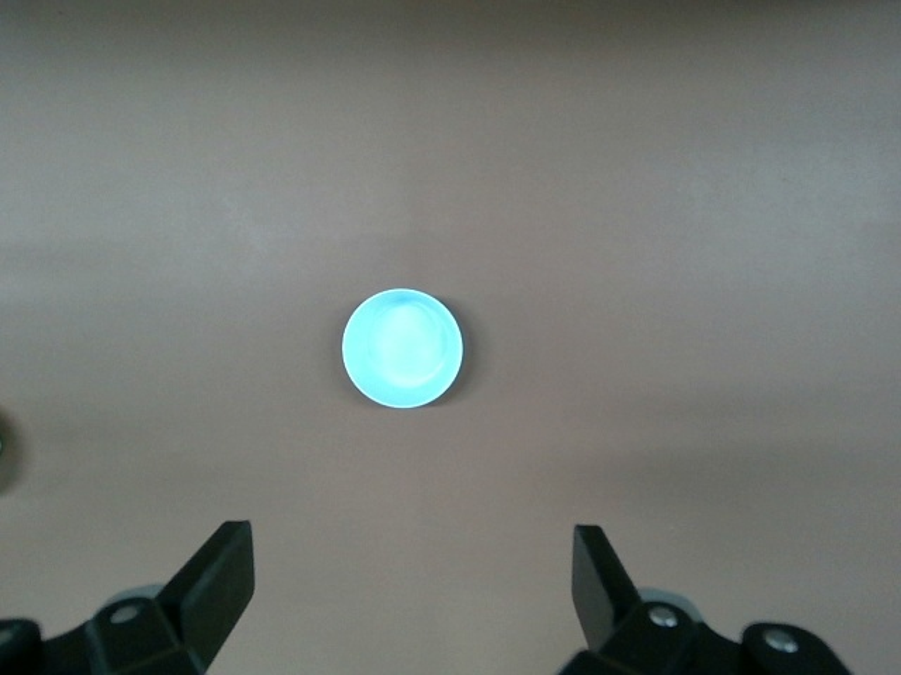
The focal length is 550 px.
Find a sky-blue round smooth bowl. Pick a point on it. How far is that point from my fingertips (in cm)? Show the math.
Where the fingertips would meet: at (418, 537), depth ≈ 16.4 cm
Sky-blue round smooth bowl: at (401, 348), depth ≈ 58.0 cm
Forward = object depth - fingertip depth = 58.0 - 16.4 = 41.6 cm
Right of the fingertips ≈ -4.5 cm
Down from the fingertips ≈ -5.1 cm
Total distance = √(forward² + right² + down²) = √(41.6² + (-4.5)² + (-5.1)²) = 42.2 cm
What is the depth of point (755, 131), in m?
0.55
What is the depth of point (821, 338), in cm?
56.6
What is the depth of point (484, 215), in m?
0.57
